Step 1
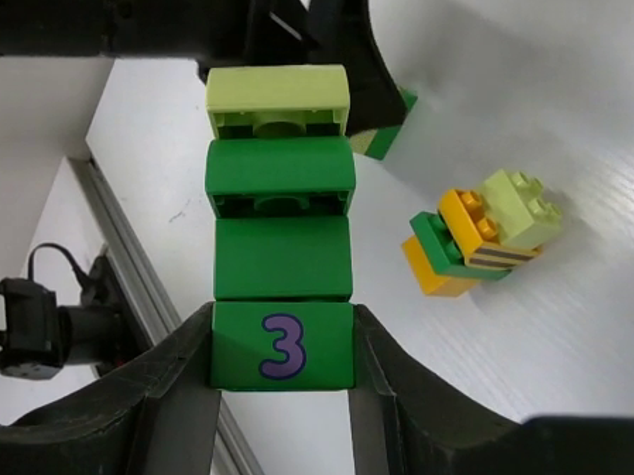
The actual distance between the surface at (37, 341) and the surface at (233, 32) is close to thirty-eight centimetres.
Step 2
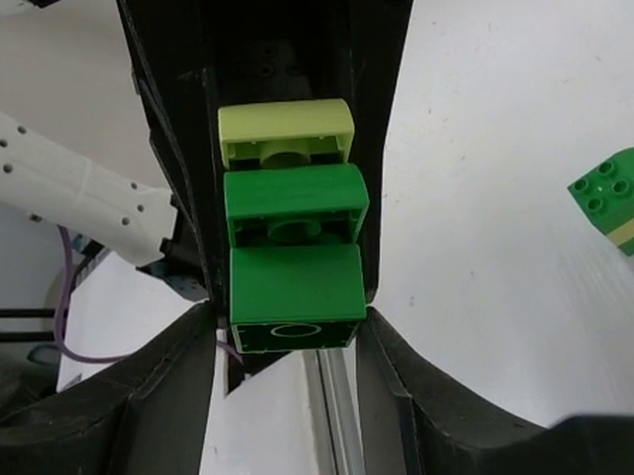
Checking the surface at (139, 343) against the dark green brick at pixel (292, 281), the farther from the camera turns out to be the surface at (139, 343).
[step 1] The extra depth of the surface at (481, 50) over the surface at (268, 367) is twenty-one centimetres.
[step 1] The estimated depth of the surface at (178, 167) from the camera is fifty-six centimetres.
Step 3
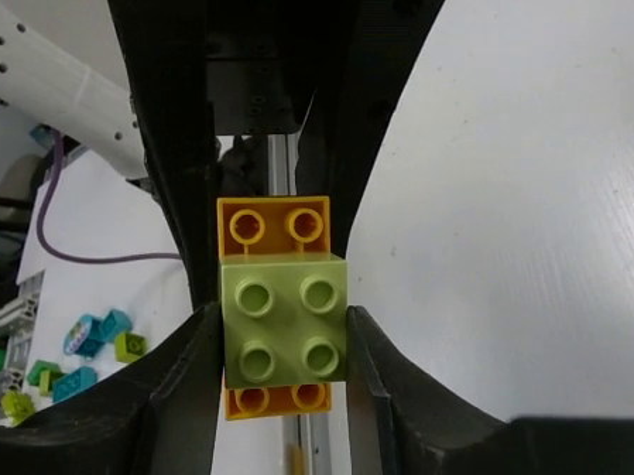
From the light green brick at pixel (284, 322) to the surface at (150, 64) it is seven centimetres.
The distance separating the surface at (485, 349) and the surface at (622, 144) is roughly eighteen centimetres.
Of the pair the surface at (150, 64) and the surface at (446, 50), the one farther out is the surface at (446, 50).
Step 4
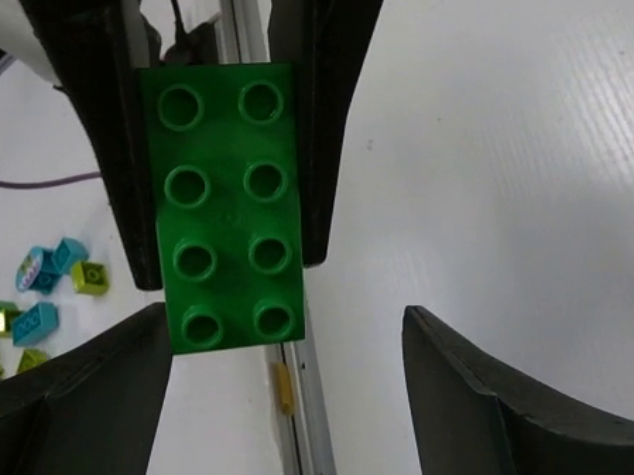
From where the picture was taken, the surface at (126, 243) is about twelve centimetres away.
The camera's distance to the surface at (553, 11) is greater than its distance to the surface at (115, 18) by twenty-eight centimetres.
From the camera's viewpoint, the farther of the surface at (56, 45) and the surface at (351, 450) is the surface at (351, 450).
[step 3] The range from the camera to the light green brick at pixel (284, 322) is fourteen centimetres.
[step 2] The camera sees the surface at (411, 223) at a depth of fifty centimetres.
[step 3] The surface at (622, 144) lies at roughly forty centimetres from the camera.
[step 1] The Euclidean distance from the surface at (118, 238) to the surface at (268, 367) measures fifty-seven centimetres.
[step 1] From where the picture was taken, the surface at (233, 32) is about twenty-four centimetres away.
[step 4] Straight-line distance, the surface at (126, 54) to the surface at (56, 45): one centimetre.
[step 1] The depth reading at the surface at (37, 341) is forty-nine centimetres.
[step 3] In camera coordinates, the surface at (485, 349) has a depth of forty-one centimetres.
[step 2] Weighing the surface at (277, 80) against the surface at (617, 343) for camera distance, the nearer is the surface at (277, 80).
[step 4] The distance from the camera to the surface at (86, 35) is nine centimetres.
